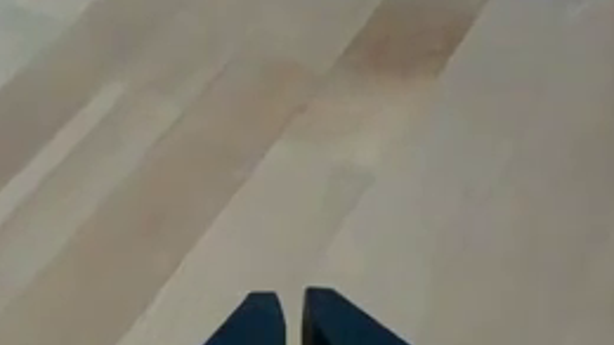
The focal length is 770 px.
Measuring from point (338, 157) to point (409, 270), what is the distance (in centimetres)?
6.7

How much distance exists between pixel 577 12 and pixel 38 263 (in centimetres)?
30.3

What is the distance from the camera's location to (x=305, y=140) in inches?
14.26

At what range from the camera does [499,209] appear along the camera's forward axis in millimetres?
338

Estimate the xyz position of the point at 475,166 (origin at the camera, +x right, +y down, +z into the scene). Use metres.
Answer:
(0.073, -0.002, 0.354)

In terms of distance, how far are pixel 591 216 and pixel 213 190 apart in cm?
15.9

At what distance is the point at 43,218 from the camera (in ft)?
1.078

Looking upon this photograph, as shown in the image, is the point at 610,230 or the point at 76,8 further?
the point at 76,8

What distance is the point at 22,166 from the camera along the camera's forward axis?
34.8cm

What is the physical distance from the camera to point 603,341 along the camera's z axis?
11.74 inches

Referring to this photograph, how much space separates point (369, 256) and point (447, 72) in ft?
0.394

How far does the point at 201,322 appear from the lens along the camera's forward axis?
9.0cm

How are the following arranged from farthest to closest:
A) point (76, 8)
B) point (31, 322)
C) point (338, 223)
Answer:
point (76, 8)
point (338, 223)
point (31, 322)

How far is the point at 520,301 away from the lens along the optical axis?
30.9 centimetres

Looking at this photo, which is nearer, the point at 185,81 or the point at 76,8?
the point at 185,81

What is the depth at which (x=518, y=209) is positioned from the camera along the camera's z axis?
338 millimetres

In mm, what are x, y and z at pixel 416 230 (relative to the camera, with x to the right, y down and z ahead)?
(45, 24, 330)

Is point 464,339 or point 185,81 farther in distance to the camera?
point 185,81

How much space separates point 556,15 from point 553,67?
0.137ft

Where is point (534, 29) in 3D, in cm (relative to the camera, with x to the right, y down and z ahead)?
(11.5, -7.3, 41.7)

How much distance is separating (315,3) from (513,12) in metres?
0.104

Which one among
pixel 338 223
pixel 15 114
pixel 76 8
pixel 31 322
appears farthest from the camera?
pixel 76 8

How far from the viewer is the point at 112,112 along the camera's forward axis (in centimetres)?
37.4
